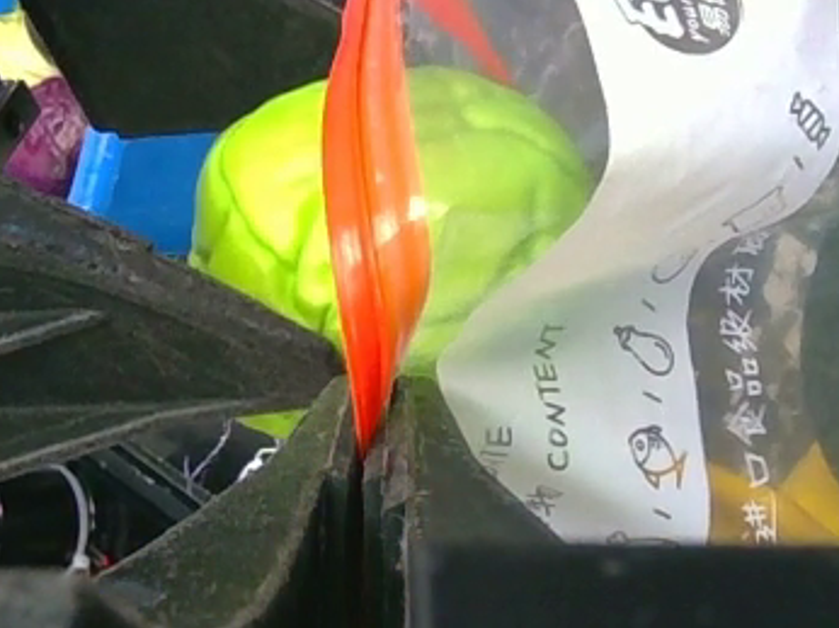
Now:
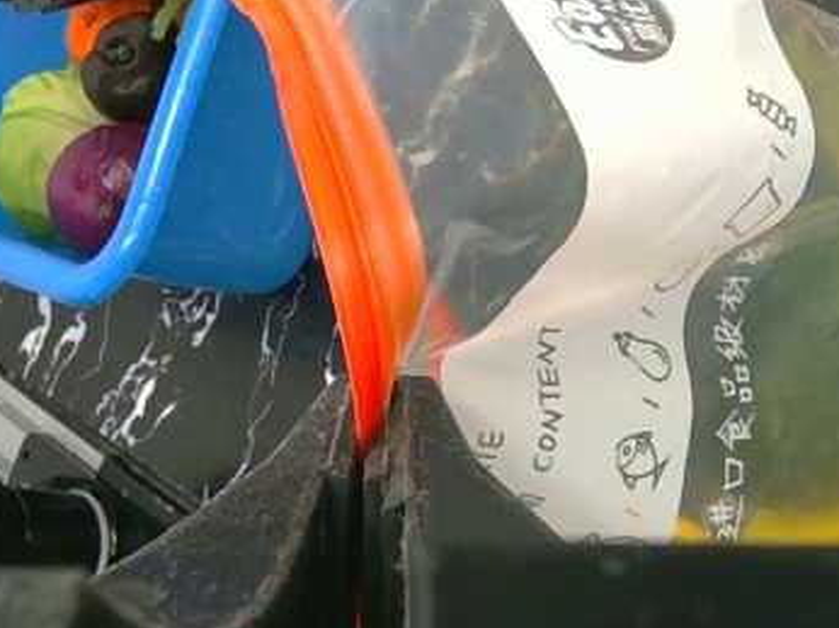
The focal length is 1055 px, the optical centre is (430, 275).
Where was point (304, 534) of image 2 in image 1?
on the gripper
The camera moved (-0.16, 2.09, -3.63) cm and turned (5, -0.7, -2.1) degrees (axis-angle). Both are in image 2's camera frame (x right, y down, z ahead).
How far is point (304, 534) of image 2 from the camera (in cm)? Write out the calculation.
Match in image 1: it moves with the camera, so can't triangulate
Estimated depth: about 8.9 cm
